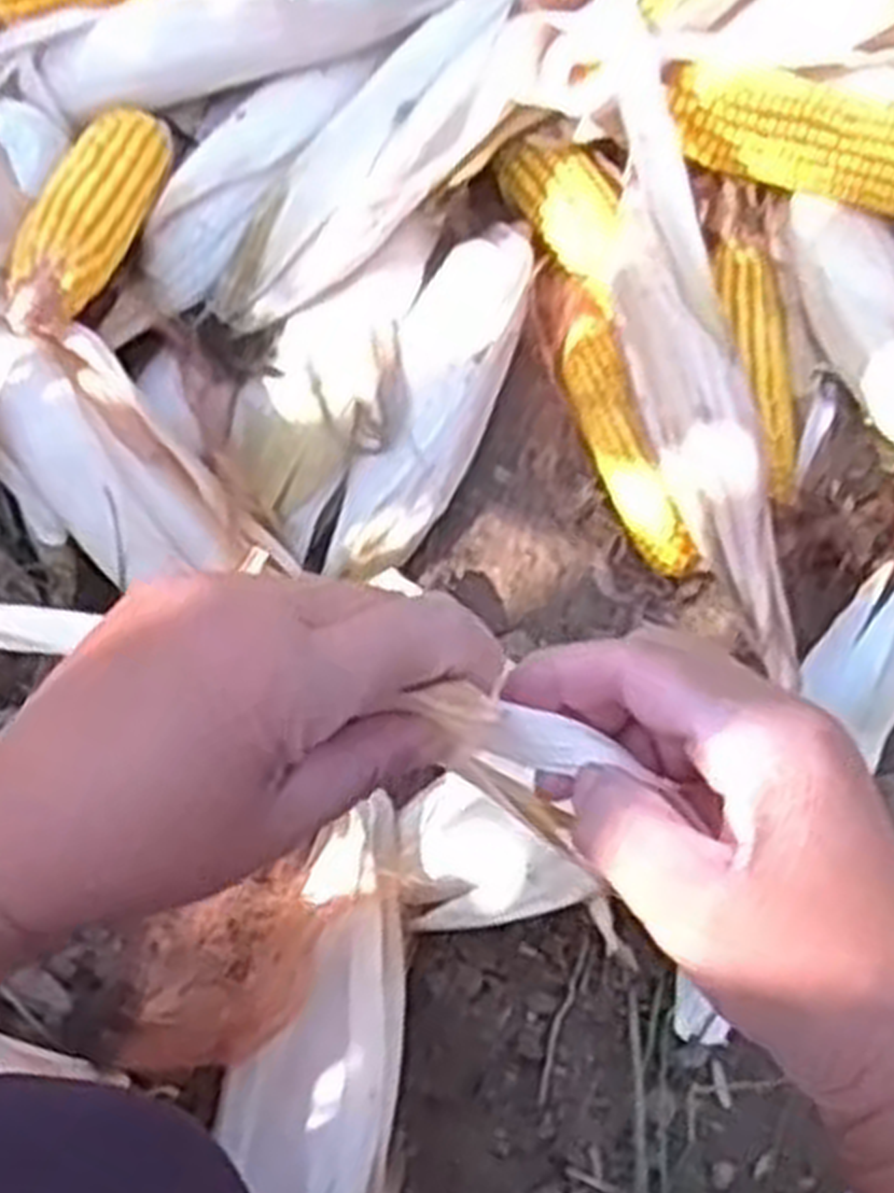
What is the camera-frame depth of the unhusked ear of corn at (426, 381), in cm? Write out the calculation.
Edge pixels: (496, 225), (371, 579)
Physical span across the view ≈ 19.2 cm
Apparent span = √((496 - 371)² + (579 - 225)²) = 375 px
Focal length ≈ 1390 px
Distance from the camera = focal length × physical span / apparent span = 1390 × 19.2 / 375 = 71.2 cm
